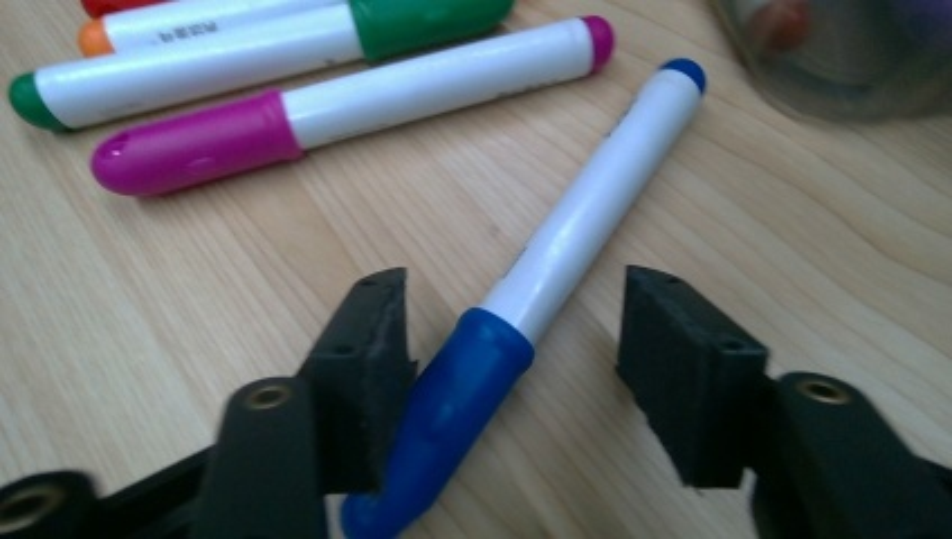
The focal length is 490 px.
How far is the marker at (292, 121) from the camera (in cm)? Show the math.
Physical span ~ 13.4 cm
Edge pixels: (96, 174), (612, 36)
Span in pixels = sqrt((612 - 96)**2 + (174 - 36)**2) = 534 px
Depth = focal length * physical span / span in pixels = 490 * 13.4 / 534 = 12.3 cm
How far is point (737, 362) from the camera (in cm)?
6.2
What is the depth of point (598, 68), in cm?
13.9
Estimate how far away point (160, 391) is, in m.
0.106
